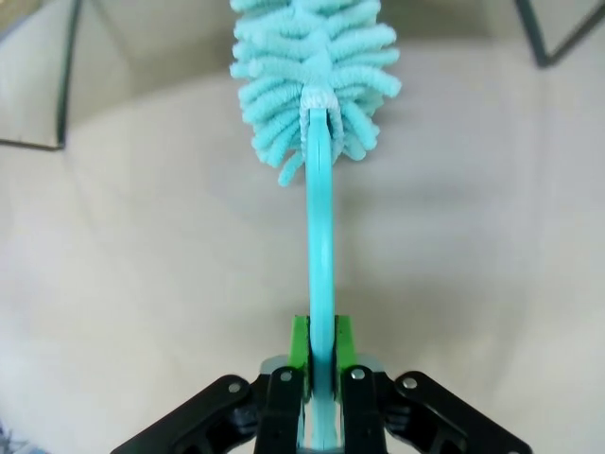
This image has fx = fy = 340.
Looking through the camera, the teal duster located at (319, 237) is about 131 mm away.
From the teal duster located at (319, 237) to pixel (157, 417) it is 251 mm.
From where the picture was taken, pixel (529, 233) is about 181 mm away.
As far as I can tell, pixel (285, 386) is 99 mm from the camera.
